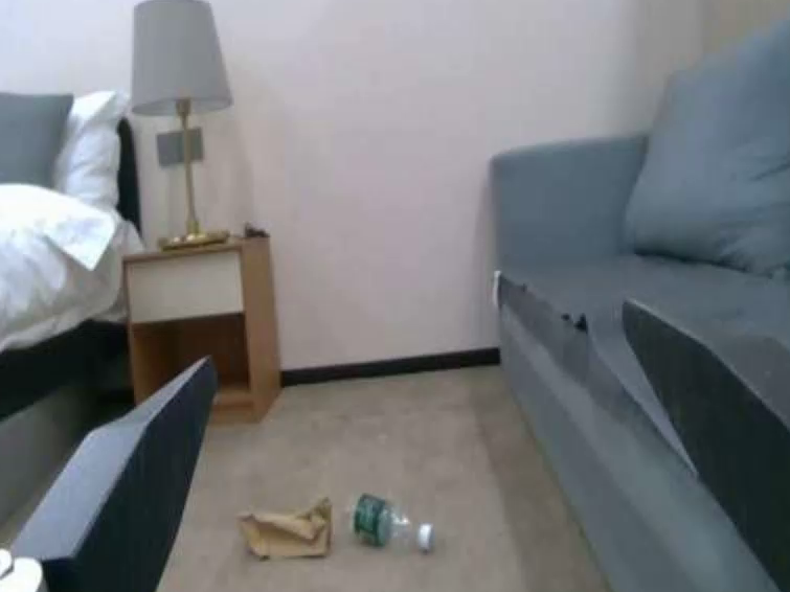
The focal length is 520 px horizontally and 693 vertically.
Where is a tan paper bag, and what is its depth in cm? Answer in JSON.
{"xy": [275, 536], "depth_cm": 96.2}
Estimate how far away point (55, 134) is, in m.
1.627
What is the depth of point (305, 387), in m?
1.839
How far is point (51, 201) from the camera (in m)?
1.360
